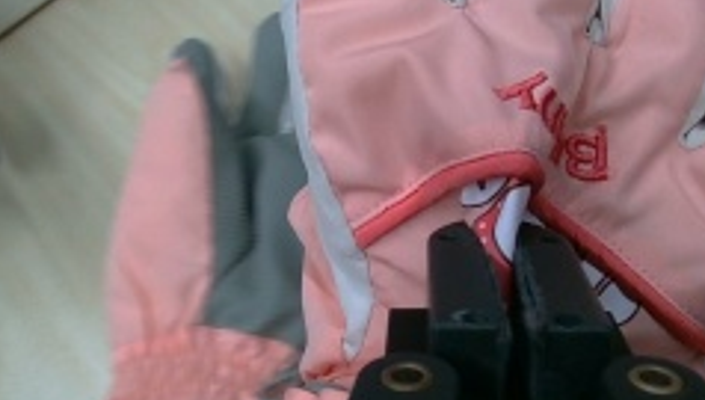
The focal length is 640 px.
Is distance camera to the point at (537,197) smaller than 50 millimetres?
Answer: No
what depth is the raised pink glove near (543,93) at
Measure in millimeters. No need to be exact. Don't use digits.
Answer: One hundred eight millimetres
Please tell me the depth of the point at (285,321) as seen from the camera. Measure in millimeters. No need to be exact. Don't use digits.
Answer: Two hundred twenty-two millimetres
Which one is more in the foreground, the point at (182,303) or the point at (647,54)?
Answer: The point at (647,54)
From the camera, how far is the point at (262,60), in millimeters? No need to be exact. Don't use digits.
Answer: Two hundred ninety-six millimetres
